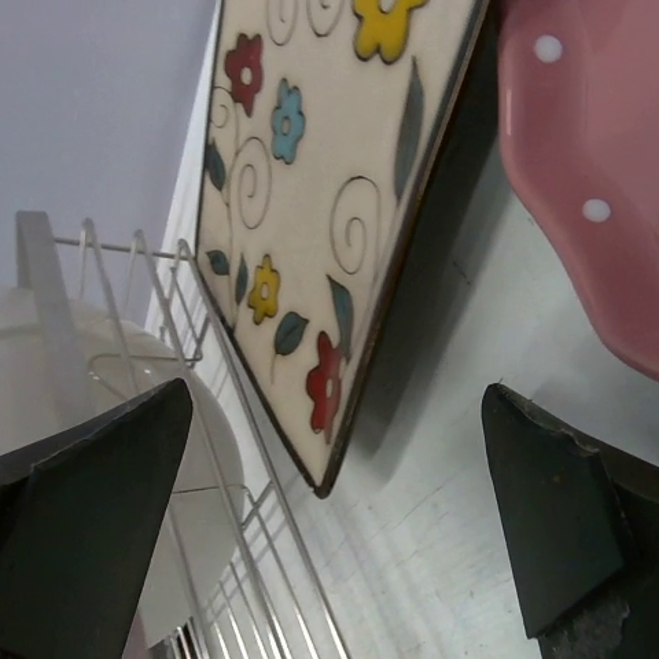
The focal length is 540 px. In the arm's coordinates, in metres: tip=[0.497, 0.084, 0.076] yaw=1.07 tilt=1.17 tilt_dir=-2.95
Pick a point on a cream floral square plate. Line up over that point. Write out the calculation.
Cream floral square plate: at (335, 92)
Where the gripper would land: (481, 379)
Offset right in the picture ≈ -0.056 m
Offset up in the picture ≈ 0.104 m
Picture right, in the arm's axes = (cos(yaw), sin(yaw)) = (cos(1.07), sin(1.07)) = (0.480, 0.877)
Picture up, in the arm's axes = (-sin(yaw), cos(yaw)) = (-0.877, 0.480)
Move = offset right * picture right + offset up * picture up = -0.056 * (0.480, 0.877) + 0.104 * (-0.877, 0.480) = (-0.118, 0.001) m
Target = tip + move = (0.497, 0.084) + (-0.118, 0.001) = (0.379, 0.085) m
Distance to move = sqrt((-0.118)^2 + 0.001^2) = 0.118 m
Lined up already (within 0.02 m)? 0.118 >= 0.02, so no
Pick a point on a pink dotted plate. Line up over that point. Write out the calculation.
Pink dotted plate: at (650, 110)
Where the gripper would land: (481, 379)
Offset right in the picture ≈ 0.058 m
Offset up in the picture ≈ 0.071 m
Picture right, in the arm's axes = (cos(yaw), sin(yaw)) = (cos(1.07), sin(1.07)) = (0.480, 0.877)
Picture up, in the arm's axes = (-sin(yaw), cos(yaw)) = (-0.877, 0.480)
Move = offset right * picture right + offset up * picture up = 0.058 * (0.480, 0.877) + 0.071 * (-0.877, 0.480) = (-0.034, 0.085) m
Target = tip + move = (0.497, 0.084) + (-0.034, 0.085) = (0.463, 0.169) m
Distance to move = sqrt((-0.034)^2 + 0.085^2) = 0.092 m
Lined up already (within 0.02 m)? 0.092 >= 0.02, so no
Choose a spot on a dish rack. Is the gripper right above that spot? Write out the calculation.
Dish rack: at (240, 617)
Where the gripper would land: (481, 379)
Offset right in the picture ≈ -0.225 m
Offset up in the picture ≈ -0.208 m
Picture right, in the arm's axes = (cos(yaw), sin(yaw)) = (cos(1.07), sin(1.07)) = (0.480, 0.877)
Picture up, in the arm's axes = (-sin(yaw), cos(yaw)) = (-0.877, 0.480)
Move = offset right * picture right + offset up * picture up = -0.225 * (0.480, 0.877) + (-0.208) * (-0.877, 0.480) = (0.074, -0.297) m
Target = tip + move = (0.497, 0.084) + (0.074, -0.297) = (0.571, -0.213) m
Distance to move = sqrt(0.074^2 + (-0.297)^2) = 0.306 m
Lined up (within 0.02 m)? 0.306 >= 0.02, so no
